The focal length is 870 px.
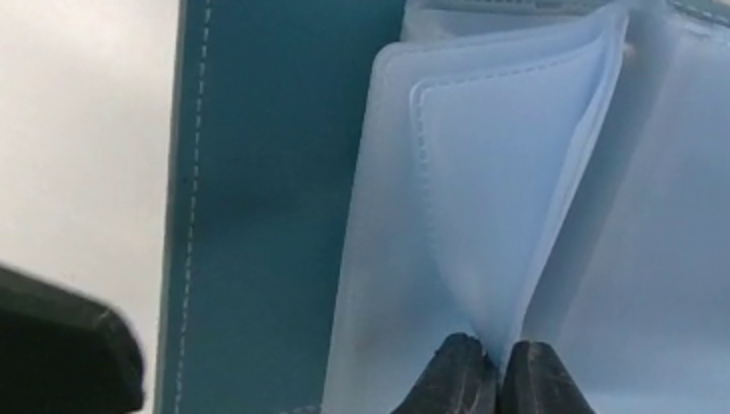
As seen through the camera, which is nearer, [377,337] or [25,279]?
[25,279]

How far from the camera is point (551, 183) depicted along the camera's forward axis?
0.427ft

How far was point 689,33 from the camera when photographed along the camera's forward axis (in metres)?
0.156

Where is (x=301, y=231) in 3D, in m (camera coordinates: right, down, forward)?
(-0.011, 0.004, 0.160)

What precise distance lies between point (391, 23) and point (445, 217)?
0.035 m

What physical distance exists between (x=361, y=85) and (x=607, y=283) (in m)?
0.065

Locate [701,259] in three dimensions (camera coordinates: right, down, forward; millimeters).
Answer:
(68, 10, 166)

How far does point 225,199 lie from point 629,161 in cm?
7.5

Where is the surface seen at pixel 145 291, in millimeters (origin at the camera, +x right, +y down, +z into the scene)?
(-67, 27, 287)

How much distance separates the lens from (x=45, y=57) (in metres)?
0.280

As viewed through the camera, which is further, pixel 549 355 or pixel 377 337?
pixel 377 337

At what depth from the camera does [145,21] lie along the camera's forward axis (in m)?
0.255

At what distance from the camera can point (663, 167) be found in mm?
162

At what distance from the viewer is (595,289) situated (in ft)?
0.566

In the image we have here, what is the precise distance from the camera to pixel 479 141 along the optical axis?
0.434 ft

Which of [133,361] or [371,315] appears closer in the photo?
[133,361]

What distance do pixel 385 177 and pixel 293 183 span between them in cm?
2.0

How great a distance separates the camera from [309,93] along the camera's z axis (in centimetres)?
14.8

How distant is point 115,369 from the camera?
4.37 inches

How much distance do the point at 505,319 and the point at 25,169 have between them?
0.696 ft
